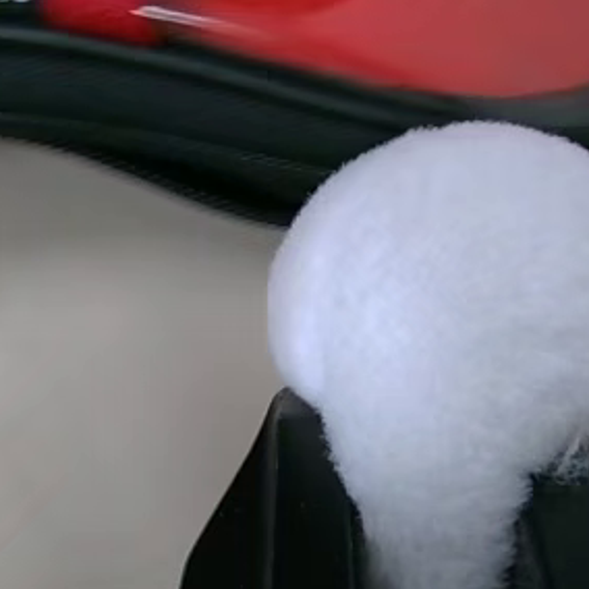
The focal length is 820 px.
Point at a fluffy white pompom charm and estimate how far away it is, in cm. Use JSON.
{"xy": [461, 276], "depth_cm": 6.8}
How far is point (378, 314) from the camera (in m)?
0.069
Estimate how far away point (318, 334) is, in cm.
7.4
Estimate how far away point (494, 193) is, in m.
0.071
